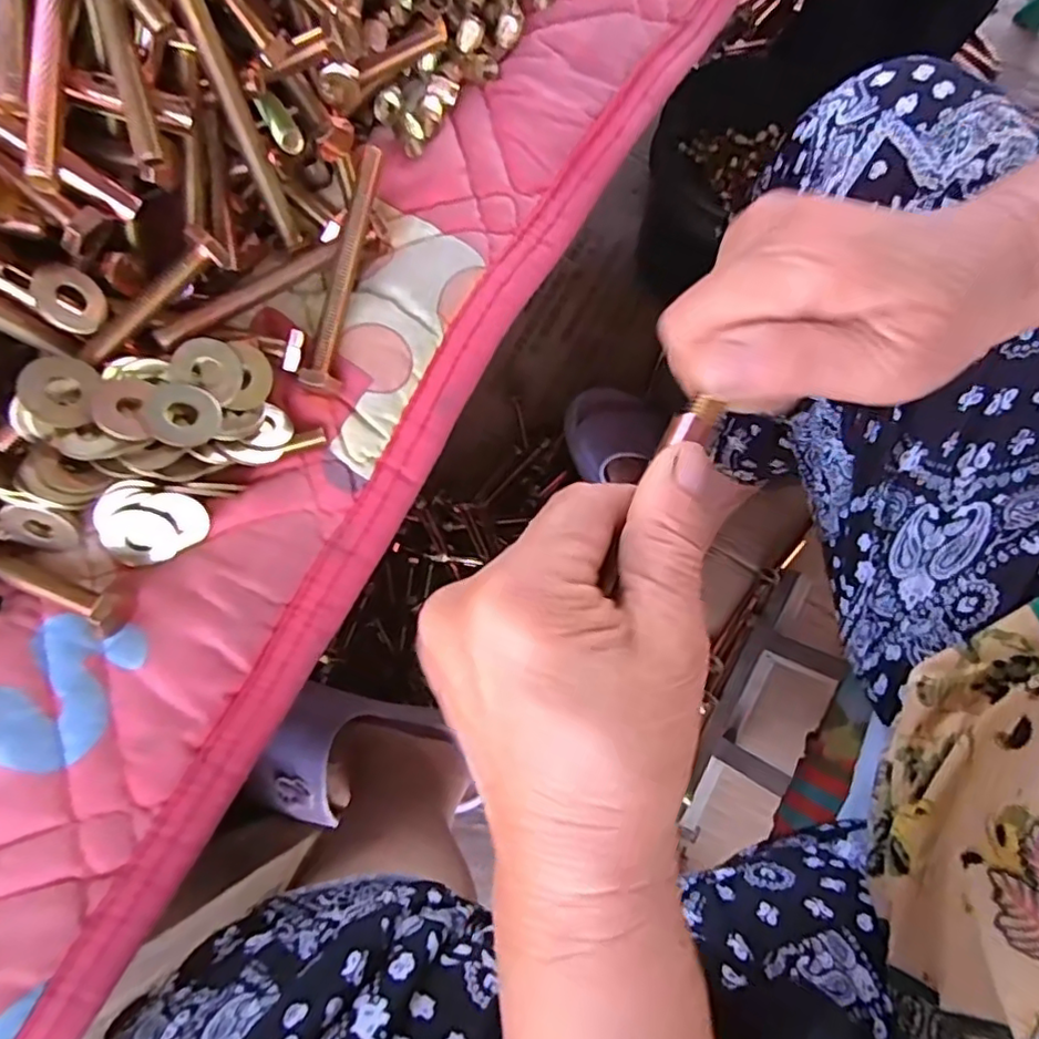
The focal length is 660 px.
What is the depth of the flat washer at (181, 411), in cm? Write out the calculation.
Opposite edges: (140, 415), (222, 415)
True size ≈ 2.9 cm
Apparent size = 222 - 140 = 82 px
Distance = focal length · true size / apparent size = 660 · 2.9 / 82 = 23.3 cm
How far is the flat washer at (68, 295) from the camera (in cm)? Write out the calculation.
Opposite edges: (31, 296), (105, 296)
True size ≈ 2.6 cm
Apparent size = 105 - 31 = 74 px
Distance = focal length · true size / apparent size = 660 · 2.6 / 74 = 23.2 cm
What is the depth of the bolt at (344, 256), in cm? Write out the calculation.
Opposite edges: (366, 144), (316, 391)
True size ≈ 10.2 cm
Apparent size = √((366 - 316)² + (391 - 144)²) = 252 px
Distance = focal length · true size / apparent size = 660 · 10.2 / 252 = 26.7 cm
